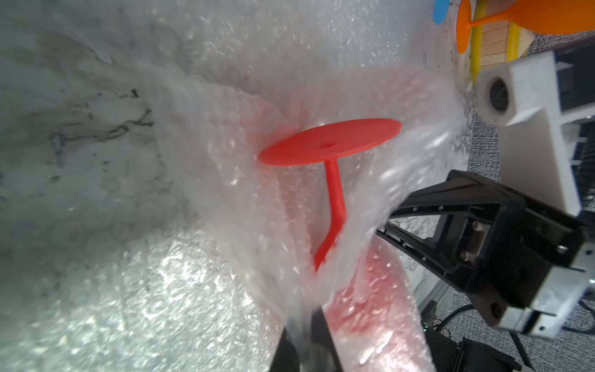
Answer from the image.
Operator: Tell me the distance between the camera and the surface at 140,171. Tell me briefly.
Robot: About 10.0 centimeters.
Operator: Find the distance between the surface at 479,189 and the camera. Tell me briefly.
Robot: Around 14.3 centimeters.
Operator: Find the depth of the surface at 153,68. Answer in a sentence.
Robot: That's 9.7 centimeters.
